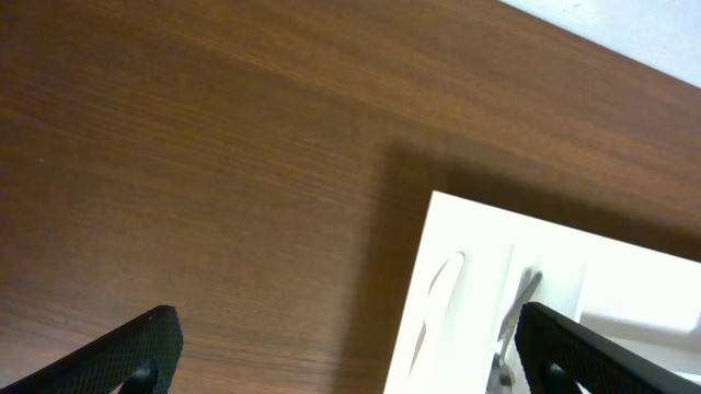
<question>distance from camera to the point at <485, 348>?</question>
<answer>Approximately 14.5 in</answer>
<question>distance from camera to the point at <392, 122>?</question>
<answer>Approximately 13.7 in</answer>
<question>distance from camera to the point at <644, 348>?</question>
<answer>Approximately 16.1 in</answer>
<question>distance from camera to the point at <567, 349>?</question>
<answer>Approximately 2.9 in</answer>
